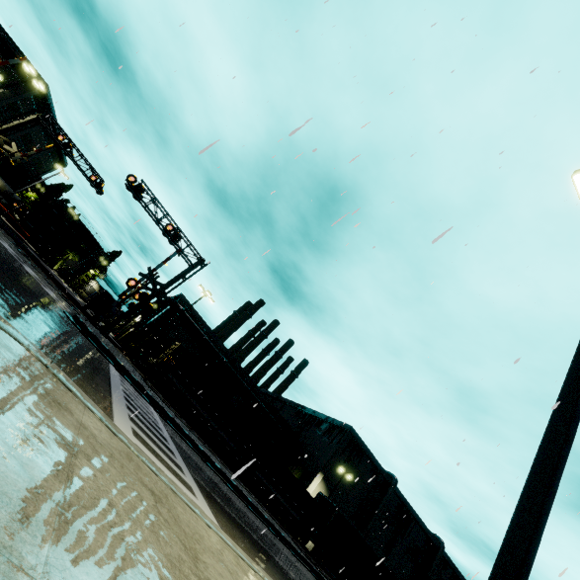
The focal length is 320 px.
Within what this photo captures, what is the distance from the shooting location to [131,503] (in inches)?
86.3

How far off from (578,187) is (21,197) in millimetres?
100514

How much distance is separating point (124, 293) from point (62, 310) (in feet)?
25.2

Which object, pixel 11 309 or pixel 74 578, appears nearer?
pixel 74 578

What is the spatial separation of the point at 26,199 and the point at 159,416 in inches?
3460

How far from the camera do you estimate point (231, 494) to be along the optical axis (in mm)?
13585

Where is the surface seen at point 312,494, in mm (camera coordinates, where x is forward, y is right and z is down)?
(43875, 3116, 28599)

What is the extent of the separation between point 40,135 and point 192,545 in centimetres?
6884

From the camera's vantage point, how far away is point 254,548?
7302mm

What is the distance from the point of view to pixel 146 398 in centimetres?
1385

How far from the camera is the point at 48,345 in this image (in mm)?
5573

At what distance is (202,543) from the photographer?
2.87 meters

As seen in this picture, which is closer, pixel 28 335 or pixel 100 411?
pixel 100 411

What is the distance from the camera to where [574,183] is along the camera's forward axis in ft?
23.8

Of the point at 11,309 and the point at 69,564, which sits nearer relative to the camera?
the point at 69,564

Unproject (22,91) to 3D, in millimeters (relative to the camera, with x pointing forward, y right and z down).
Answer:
(41482, -35066, -25915)

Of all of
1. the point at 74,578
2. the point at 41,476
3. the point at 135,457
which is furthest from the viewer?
the point at 135,457

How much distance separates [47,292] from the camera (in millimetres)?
14070

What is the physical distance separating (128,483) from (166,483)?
118cm

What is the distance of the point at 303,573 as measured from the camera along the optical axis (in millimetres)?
13508

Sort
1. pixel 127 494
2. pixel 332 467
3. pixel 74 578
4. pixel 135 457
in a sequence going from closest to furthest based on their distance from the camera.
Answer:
pixel 74 578 < pixel 127 494 < pixel 135 457 < pixel 332 467

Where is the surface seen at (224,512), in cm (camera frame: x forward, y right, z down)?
(782, -163, 554)

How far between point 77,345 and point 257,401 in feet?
145
